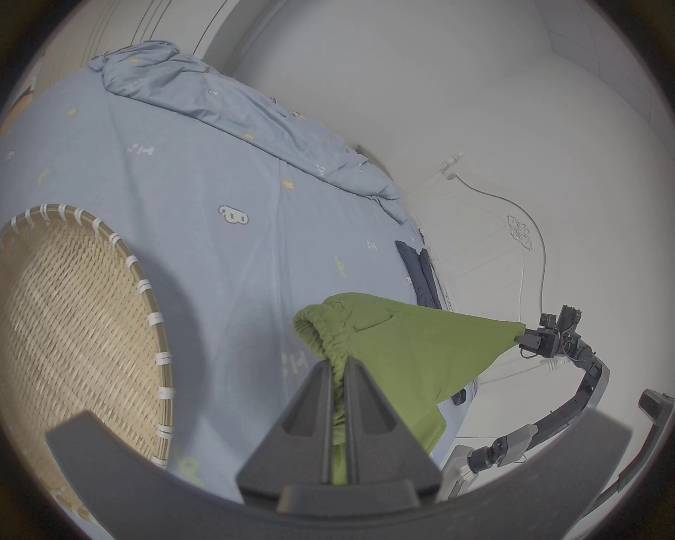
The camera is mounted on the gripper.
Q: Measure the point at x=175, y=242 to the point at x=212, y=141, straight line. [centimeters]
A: Around 27.8 centimeters.
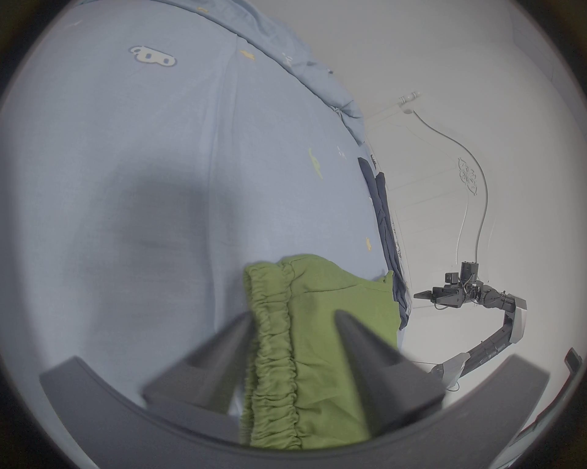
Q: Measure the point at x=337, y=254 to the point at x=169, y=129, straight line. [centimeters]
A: Around 21.0 centimeters.
